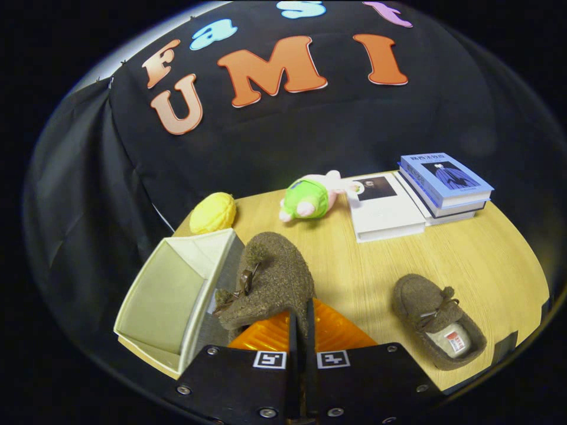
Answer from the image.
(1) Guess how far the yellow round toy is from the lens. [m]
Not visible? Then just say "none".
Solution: 0.573 metres
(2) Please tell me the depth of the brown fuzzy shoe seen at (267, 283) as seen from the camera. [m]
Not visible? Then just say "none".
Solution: 0.128 metres
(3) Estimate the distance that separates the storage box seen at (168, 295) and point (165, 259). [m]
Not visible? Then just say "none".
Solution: 0.088 metres
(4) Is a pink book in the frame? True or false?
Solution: false
